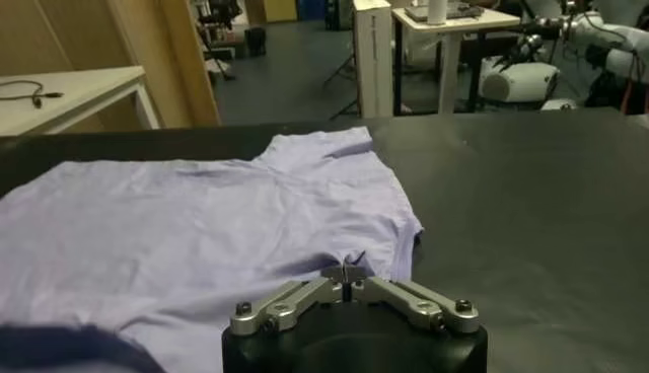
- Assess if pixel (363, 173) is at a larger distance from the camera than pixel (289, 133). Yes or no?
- no
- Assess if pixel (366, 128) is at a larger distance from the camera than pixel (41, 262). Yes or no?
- yes
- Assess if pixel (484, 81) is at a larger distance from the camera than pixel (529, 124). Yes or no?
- yes
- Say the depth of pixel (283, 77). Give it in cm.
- roughly 374.0cm
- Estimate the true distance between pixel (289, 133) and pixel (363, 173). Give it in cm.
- roughly 18.7cm
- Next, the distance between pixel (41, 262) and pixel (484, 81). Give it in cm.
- roughly 274.5cm
